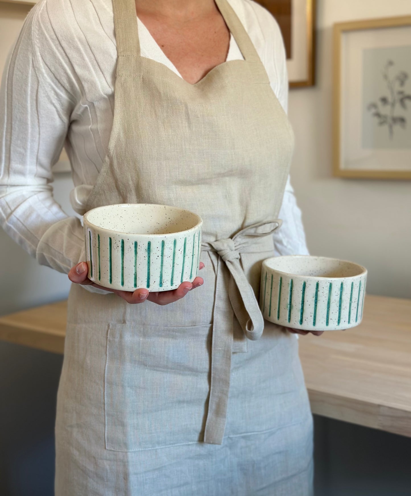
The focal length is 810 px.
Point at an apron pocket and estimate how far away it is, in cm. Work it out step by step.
Pixel: (156, 385)
Opposite edges: (139, 450), (169, 327)
Apparent size = sqrt((169 - 139)^2 + (450 - 327)^2) = 127 px
True size ≈ 18.6 cm
Depth = focal length * true size / apparent size = 810 * 18.6 / 127 = 118.6 cm
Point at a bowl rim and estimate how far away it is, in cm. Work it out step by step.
Pixel: (136, 234)
Opposite edges: (83, 218), (202, 222)
Apparent size = sqrt((202 - 83)^2 + (222 - 218)^2) = 119 px
True size ≈ 15.3 cm
Depth = focal length * true size / apparent size = 810 * 15.3 / 119 = 104.1 cm
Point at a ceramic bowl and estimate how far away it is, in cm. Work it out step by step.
Pixel: (142, 246)
Opposite edges: (86, 244), (200, 248)
Apparent size = sqrt((200 - 86)^2 + (248 - 244)^2) = 114 px
True size ≈ 14.5 cm
Depth = focal length * true size / apparent size = 810 * 14.5 / 114 = 103.0 cm
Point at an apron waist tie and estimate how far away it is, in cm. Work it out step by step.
Pixel: (225, 316)
Opposite edges: (211, 443), (247, 226)
Apparent size = sqrt((247 - 211)^2 + (443 - 226)^2) = 220 px
True size ≈ 32.7 cm
Depth = focal length * true size / apparent size = 810 * 32.7 / 220 = 120.4 cm
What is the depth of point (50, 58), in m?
1.170
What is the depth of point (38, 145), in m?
1.226
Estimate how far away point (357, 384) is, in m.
1.447
